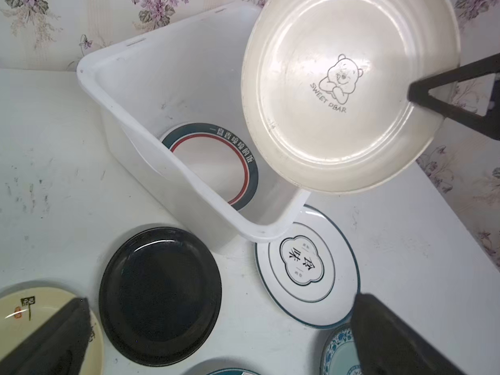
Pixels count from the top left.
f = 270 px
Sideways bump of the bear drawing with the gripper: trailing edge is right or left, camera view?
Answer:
left
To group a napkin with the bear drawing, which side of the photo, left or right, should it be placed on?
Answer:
right
